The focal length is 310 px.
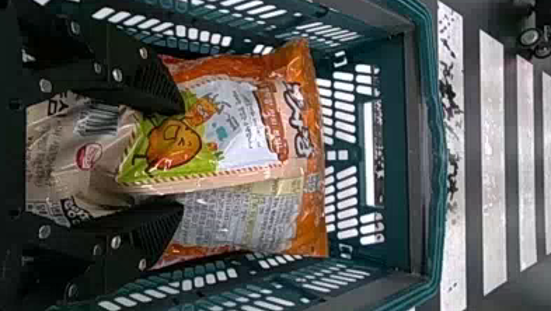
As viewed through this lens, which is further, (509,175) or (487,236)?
(509,175)

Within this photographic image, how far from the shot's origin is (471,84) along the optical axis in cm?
228.0

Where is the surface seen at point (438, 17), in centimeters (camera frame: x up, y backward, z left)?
(92.8, -201.1, -109.1)

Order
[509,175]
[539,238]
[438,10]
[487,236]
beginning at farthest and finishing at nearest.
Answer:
[539,238] > [509,175] > [487,236] > [438,10]

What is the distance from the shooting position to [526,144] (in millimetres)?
2945

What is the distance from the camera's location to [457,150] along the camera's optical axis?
2.115 m

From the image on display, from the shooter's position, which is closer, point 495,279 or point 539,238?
point 495,279

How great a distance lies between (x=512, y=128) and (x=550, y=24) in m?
1.300

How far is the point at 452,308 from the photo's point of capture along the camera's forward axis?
201.5 centimetres

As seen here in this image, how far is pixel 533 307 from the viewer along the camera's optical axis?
2.920 m

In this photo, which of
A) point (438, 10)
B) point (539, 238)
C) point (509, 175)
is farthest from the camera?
point (539, 238)

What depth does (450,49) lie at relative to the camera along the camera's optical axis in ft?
6.896

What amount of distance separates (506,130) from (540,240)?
1391 mm

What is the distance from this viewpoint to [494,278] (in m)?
2.424

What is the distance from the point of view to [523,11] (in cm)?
299.7

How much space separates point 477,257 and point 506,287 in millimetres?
674

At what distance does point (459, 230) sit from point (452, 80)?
41.60 inches

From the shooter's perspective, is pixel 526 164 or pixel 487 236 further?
pixel 526 164

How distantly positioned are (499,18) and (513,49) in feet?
1.251

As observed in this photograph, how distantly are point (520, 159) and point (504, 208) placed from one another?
2.049 feet

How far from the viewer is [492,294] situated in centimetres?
239.0

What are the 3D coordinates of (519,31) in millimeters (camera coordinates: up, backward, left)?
(1215, -2912, -2384)

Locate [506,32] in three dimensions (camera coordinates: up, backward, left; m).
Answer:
(1.121, -2.720, -2.110)
